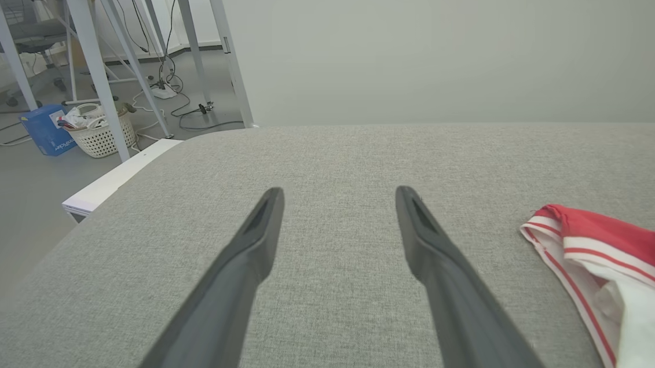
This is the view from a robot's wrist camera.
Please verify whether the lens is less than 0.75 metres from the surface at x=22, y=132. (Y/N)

N

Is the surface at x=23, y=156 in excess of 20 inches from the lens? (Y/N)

Y

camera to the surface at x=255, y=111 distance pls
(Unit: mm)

about 714 millimetres

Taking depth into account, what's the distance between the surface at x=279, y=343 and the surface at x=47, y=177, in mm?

about 1591 millimetres

